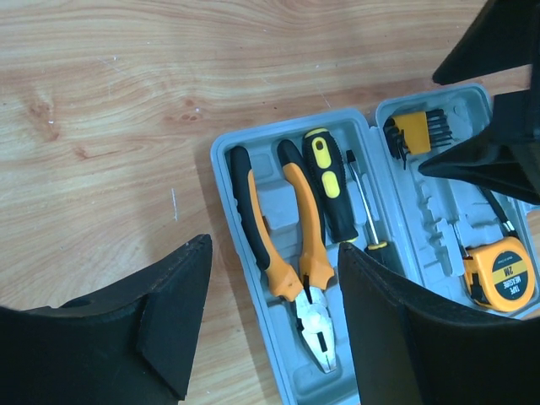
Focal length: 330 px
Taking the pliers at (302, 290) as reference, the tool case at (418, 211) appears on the right side in the photo.
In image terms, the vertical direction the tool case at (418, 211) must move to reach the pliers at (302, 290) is down.
